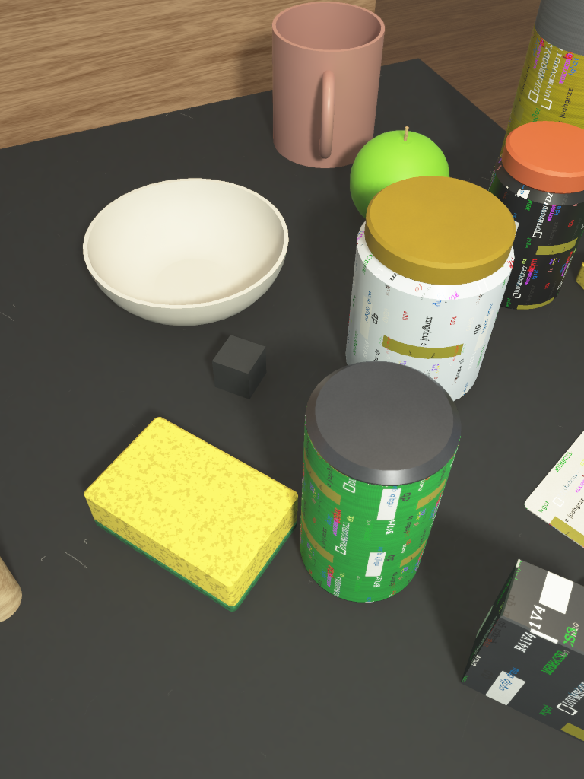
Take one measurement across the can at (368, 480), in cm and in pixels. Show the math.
Real span ≈ 6.3 cm
Edges: (303, 459), (438, 503)
Apparent span = √((438 - 303)² + (503 - 459)²) = 142 px
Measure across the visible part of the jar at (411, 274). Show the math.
Real span ≈ 8.5 cm
Edges: (355, 257), (500, 303)
Apparent span = √((500 - 355)² + (303 - 257)²) = 152 px
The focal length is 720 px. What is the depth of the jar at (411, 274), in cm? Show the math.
Distance from the camera = focal length × real span / apparent span = 720 × 8.5 / 152 = 40.3 cm
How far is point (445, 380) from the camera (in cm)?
43.2
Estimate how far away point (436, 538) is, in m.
0.40
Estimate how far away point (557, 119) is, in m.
0.48
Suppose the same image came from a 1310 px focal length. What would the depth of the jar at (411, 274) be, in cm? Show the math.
Distance from the camera = focal length × real span / apparent span = 1310 × 8.5 / 152 = 73.3 cm
